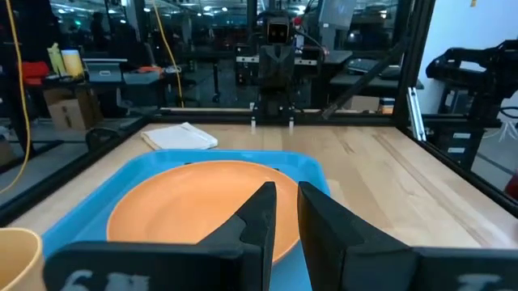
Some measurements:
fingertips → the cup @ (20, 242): 20.2 cm
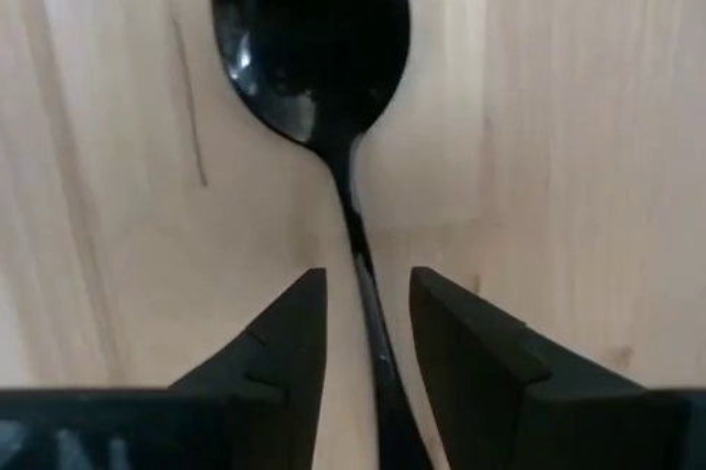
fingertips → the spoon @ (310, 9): 6.4 cm
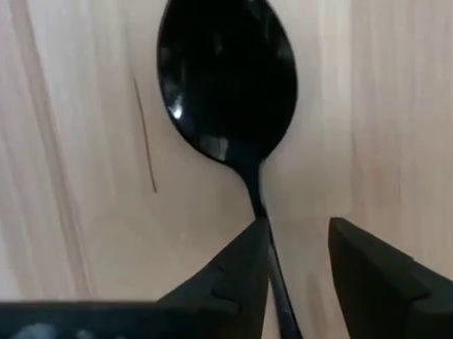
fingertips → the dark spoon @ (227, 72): 5.8 cm
